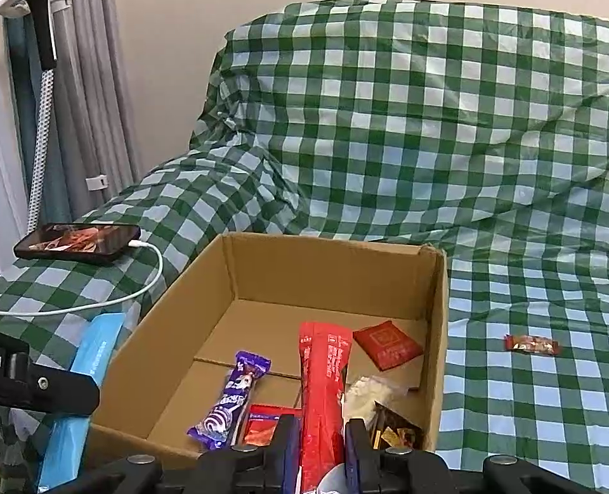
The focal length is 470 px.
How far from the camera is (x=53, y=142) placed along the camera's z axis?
90.2cm

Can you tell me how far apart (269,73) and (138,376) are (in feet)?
2.019

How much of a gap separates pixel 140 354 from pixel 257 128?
553 mm

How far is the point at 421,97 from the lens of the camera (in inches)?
30.30

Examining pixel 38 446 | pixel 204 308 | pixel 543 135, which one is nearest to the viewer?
pixel 38 446

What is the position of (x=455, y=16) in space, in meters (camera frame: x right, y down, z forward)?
(0.253, -0.410, 0.727)

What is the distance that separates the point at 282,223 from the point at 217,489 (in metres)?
0.759

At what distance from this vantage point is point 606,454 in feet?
1.247

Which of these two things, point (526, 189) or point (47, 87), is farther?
point (47, 87)

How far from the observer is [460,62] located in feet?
2.424

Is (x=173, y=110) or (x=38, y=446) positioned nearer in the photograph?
(x=38, y=446)

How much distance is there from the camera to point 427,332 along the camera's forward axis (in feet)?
1.796

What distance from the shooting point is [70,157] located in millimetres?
940

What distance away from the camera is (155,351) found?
452 millimetres

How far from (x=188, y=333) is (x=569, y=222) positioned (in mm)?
625

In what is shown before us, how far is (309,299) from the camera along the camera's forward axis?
61.0 cm

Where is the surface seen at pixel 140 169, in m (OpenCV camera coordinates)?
(-0.441, -0.219, 1.224)

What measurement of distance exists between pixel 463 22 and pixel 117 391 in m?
0.757

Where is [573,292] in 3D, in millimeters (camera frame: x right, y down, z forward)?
(412, 58, 646)

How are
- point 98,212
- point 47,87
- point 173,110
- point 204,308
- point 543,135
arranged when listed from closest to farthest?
point 204,308 < point 98,212 < point 543,135 < point 47,87 < point 173,110

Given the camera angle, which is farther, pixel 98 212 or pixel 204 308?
pixel 98 212

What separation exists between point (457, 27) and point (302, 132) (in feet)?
1.104

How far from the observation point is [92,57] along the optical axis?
38.88 inches
